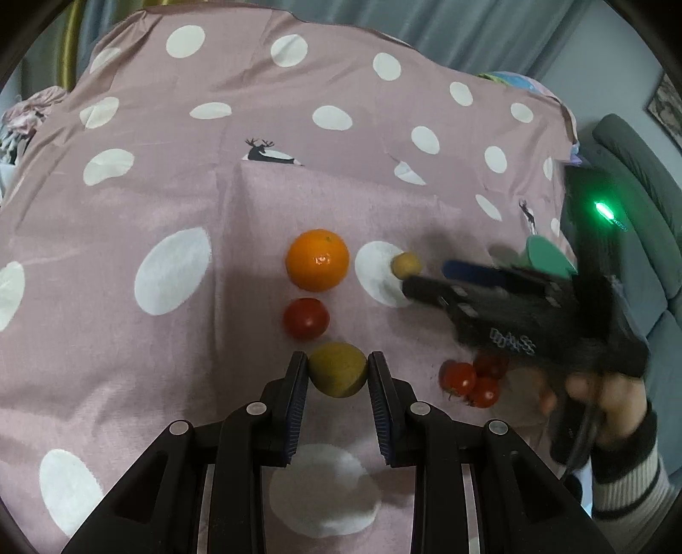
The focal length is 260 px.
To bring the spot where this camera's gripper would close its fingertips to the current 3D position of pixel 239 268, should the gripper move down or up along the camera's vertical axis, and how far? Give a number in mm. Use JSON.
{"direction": "up", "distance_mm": 51}

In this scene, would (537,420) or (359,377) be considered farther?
(537,420)

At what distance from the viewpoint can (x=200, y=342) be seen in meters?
0.126

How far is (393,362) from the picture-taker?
0.640 feet

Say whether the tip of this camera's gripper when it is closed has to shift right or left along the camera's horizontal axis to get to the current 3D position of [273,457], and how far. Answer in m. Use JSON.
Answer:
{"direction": "left", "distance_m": 0.019}

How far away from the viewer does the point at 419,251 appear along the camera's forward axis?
0.270 m

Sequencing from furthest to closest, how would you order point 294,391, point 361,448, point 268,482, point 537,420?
1. point 537,420
2. point 361,448
3. point 268,482
4. point 294,391

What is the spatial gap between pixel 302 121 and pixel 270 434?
42.8cm

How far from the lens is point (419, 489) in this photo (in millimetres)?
51

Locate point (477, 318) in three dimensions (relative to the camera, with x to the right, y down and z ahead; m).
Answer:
(0.067, 0.013, 0.115)

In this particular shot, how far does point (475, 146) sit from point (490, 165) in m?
0.058

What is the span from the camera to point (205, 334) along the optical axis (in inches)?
5.12

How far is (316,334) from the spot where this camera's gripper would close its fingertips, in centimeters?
4.5

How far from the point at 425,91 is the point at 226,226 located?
20.86 inches

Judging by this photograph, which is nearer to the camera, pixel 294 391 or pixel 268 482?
pixel 294 391

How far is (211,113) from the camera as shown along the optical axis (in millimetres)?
301

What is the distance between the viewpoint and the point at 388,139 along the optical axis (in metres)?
0.407

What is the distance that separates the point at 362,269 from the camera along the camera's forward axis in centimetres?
23.5

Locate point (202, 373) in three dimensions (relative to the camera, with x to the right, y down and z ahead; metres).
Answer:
(-0.071, 0.043, 0.119)

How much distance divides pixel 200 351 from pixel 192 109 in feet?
1.282

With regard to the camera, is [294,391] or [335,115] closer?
[294,391]

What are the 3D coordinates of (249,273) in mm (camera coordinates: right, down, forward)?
(-66, -13, 185)

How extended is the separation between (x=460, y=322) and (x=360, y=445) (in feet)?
0.336

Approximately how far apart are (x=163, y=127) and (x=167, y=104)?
8.1 centimetres

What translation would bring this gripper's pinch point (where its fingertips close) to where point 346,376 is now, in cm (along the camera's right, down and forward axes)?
(0.3, 0.1, -2.4)

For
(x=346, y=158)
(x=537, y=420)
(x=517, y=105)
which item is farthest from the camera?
(x=517, y=105)

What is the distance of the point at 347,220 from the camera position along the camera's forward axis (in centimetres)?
25.1
